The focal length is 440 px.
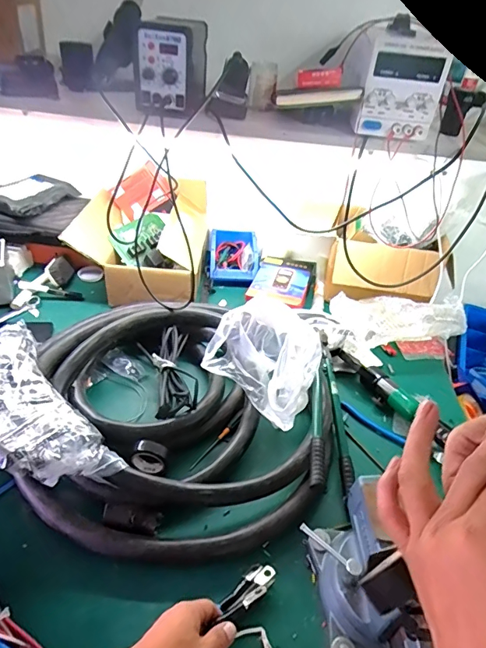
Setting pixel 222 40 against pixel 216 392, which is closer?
pixel 216 392

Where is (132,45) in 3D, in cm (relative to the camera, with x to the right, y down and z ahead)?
(-20.2, -50.7, 80.4)

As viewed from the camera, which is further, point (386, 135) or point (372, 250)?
point (372, 250)

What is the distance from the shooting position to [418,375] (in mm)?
954

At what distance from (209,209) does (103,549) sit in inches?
34.58

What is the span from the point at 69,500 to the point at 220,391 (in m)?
0.297

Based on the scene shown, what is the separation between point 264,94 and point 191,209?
386mm

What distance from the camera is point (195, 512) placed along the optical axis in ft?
2.140

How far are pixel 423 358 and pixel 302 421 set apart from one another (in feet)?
1.197

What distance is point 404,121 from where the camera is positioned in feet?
2.495

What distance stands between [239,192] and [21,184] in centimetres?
56.9

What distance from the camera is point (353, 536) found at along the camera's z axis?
596 millimetres

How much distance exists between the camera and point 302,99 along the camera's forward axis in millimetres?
754

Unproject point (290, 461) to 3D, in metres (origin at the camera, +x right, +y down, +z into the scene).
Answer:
(0.075, 0.214, 0.688)

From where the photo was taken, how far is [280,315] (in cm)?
81.3

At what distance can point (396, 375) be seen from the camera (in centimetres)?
94.3

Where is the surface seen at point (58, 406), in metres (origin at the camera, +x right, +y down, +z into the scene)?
(-0.272, 0.121, 0.651)

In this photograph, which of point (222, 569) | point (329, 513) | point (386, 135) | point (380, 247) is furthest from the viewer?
point (380, 247)

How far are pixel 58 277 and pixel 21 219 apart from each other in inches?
6.15

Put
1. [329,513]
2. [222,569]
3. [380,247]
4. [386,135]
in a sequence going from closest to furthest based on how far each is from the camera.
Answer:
[222,569]
[329,513]
[386,135]
[380,247]

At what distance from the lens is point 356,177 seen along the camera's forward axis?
80.6 centimetres

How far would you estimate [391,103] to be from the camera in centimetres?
74.2

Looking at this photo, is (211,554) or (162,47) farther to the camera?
(162,47)
